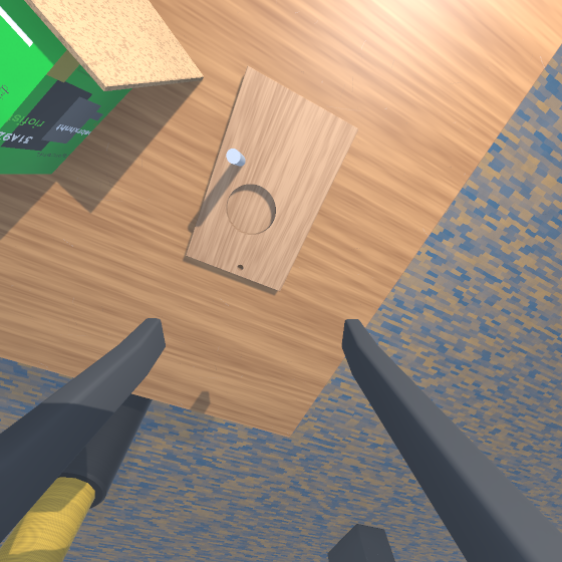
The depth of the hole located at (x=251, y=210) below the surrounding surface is 0.7 centimeters.
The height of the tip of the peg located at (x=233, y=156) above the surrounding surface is 5.5 centimeters.
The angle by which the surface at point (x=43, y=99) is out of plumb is 0°.
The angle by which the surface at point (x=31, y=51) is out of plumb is 90°.
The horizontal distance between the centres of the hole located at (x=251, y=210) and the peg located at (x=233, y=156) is 4.2 centimeters.
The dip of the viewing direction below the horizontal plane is 67°.
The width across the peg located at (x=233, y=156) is 0.9 centimeters.
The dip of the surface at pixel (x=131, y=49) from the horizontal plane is 61°.
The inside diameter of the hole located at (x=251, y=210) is 4.5 centimeters.
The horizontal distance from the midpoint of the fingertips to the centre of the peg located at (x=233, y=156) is 8.0 centimeters.
